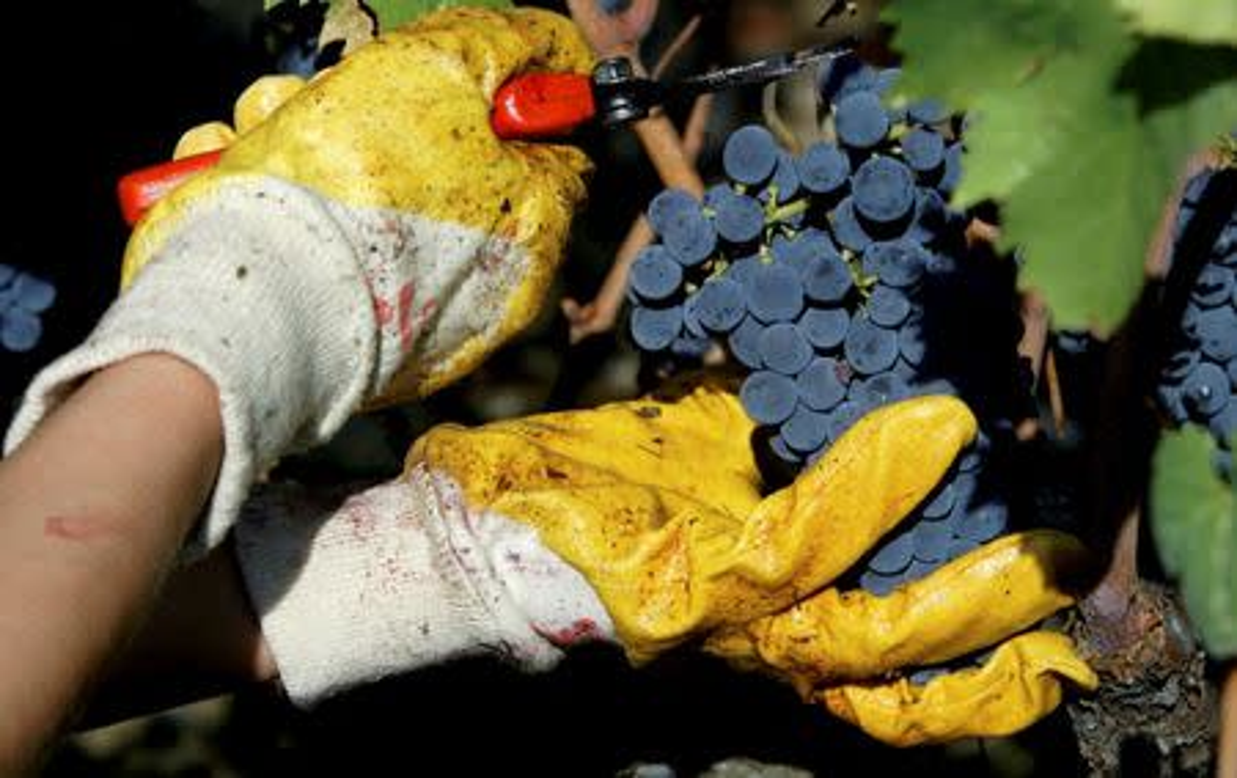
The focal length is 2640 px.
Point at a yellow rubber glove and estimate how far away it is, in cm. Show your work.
Pixel: (782, 556)
Edge pixels: (435, 430), (1095, 683)
Size in pixels = sqrt((1095 - 435)^2 + (683 - 430)^2) = 707 px
Real size: about 17.9 cm
Depth = focal length * real size / size in pixels = 2640 * 17.9 / 707 = 66.8 cm
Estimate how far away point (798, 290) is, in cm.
65.0
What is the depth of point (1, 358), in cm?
87.3
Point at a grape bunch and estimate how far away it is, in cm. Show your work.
Pixel: (845, 298)
Edge pixels: (751, 127), (977, 545)
Size in pixels = sqrt((977 - 751)^2 + (545 - 127)^2) = 475 px
Real size: about 11.8 cm
Depth = focal length * real size / size in pixels = 2640 * 11.8 / 475 = 65.6 cm
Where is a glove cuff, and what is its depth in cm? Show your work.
Pixel: (402, 586)
Edge pixels: (243, 573), (600, 603)
Size in pixels = sqrt((600 - 243)^2 + (603 - 573)^2) = 358 px
Real size: about 9.7 cm
Depth = focal length * real size / size in pixels = 2640 * 9.7 / 358 = 71.5 cm
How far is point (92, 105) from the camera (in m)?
0.852
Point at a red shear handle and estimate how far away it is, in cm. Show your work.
Pixel: (509, 125)
Edge pixels: (119, 191), (592, 97)
Size in pixels = sqrt((592 - 119)^2 + (191 - 97)^2) = 482 px
Real size: about 12.1 cm
Depth = focal length * real size / size in pixels = 2640 * 12.1 / 482 = 66.3 cm
